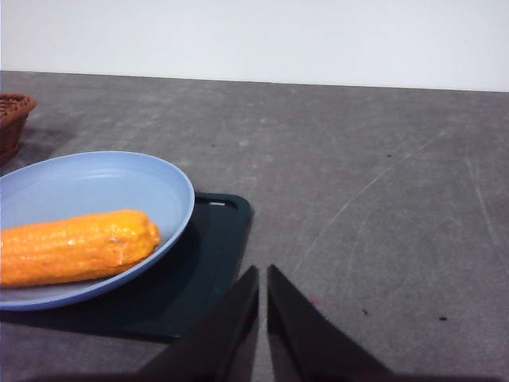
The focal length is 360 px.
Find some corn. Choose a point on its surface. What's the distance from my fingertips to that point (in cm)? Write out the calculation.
Where the fingertips would meet: pixel (263, 276), depth ≈ 12.3 cm
Corn: pixel (92, 246), depth ≈ 24.7 cm
Forward = object depth - fingertip depth = 24.7 - 12.3 = 12.4 cm
Right of the fingertips ≈ -11.6 cm
Down from the fingertips ≈ 0.9 cm
Distance = √(forward² + right² + down²) = √(12.4² + (-11.6)² + 0.9²) = 17.0 cm
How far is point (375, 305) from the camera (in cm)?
26.1
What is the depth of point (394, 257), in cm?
30.2
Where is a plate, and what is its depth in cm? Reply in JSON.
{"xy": [62, 187], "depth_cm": 36.5}
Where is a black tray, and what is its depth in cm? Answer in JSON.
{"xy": [157, 305], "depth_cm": 25.4}
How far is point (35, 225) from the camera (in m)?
0.26
